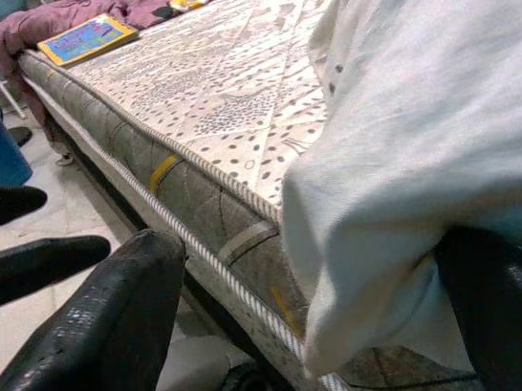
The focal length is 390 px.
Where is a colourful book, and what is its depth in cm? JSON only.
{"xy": [83, 39], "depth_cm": 87.1}
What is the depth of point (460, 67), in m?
0.090
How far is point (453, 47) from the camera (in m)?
0.095
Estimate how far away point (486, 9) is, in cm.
9.4
